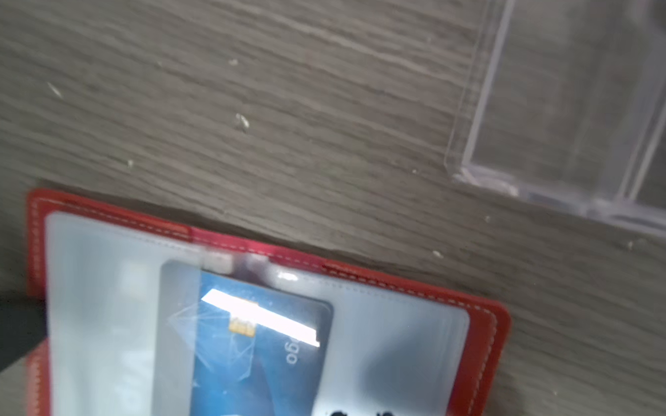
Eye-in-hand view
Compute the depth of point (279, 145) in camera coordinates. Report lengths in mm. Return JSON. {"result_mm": 101}
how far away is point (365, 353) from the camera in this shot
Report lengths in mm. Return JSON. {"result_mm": 101}
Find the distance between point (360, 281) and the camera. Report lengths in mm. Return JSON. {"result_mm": 101}
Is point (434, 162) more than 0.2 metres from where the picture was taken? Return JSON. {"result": false}
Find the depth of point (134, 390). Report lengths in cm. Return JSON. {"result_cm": 11.9}
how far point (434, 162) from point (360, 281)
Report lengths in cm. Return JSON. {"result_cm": 4.0}
